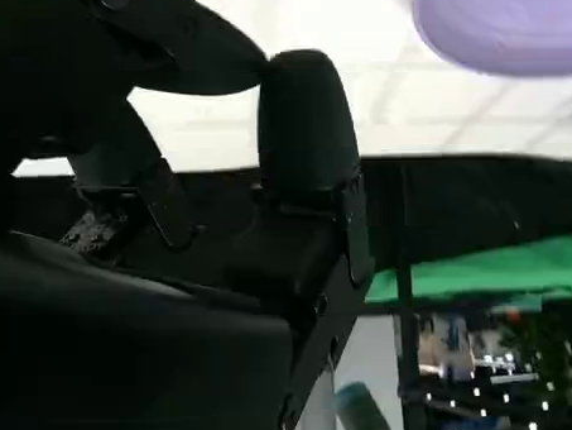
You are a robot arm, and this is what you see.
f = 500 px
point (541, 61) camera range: 10.2 inches
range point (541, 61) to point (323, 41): 4.7 inches
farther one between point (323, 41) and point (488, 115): Point (488, 115)
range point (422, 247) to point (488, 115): 18.9 inches
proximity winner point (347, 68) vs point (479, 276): Point (347, 68)
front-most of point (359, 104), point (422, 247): Point (359, 104)
